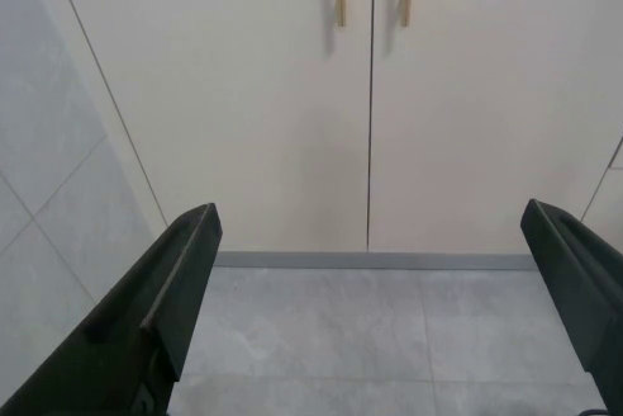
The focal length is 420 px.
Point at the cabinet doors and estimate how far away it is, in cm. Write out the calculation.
Pixel: (256, 114)
Endpoints: (127, 125), (367, 125)
Size in pixels = 367 - 127 = 240 px
Physical size ~ 40.0 cm
Distance = focal length * physical size / size in pixels = 420 * 40.0 / 240 = 70.0 cm
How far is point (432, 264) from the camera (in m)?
1.002
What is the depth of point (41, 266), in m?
0.559
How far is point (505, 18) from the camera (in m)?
0.540
